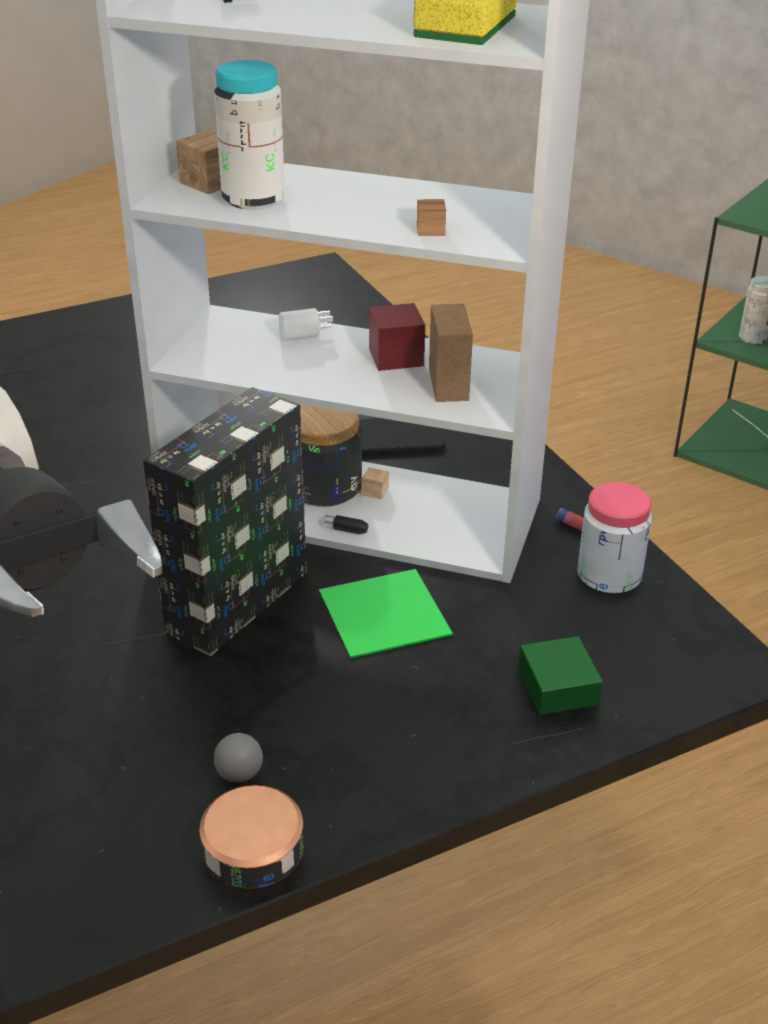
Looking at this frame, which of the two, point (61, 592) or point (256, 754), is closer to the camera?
point (256, 754)

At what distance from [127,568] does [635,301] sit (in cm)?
272.1

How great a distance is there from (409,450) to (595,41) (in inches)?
102.40

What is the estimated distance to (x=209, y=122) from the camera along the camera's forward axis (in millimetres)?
4803

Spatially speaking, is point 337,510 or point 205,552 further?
point 337,510

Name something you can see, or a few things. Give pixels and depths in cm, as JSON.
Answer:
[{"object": "cube", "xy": [396, 336], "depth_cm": 130.5}, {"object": "block", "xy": [199, 161], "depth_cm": 123.2}]

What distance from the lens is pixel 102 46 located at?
112.5 centimetres

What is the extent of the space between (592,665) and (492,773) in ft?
0.493

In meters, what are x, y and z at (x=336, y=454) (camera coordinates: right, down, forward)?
(-0.052, -0.063, 1.387)

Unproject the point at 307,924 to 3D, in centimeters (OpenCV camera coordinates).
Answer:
(-12.3, 66.1, 201.4)

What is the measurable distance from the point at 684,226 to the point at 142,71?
114.30 inches

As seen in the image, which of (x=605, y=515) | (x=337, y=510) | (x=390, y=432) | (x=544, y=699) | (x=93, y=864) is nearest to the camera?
(x=93, y=864)

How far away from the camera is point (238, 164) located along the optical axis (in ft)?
3.886

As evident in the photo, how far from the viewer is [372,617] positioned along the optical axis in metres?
1.291

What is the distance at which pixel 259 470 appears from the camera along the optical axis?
3.953ft

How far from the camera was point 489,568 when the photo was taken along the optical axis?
1.345m

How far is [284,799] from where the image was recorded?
1.055 meters

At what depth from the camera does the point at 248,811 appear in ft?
3.426
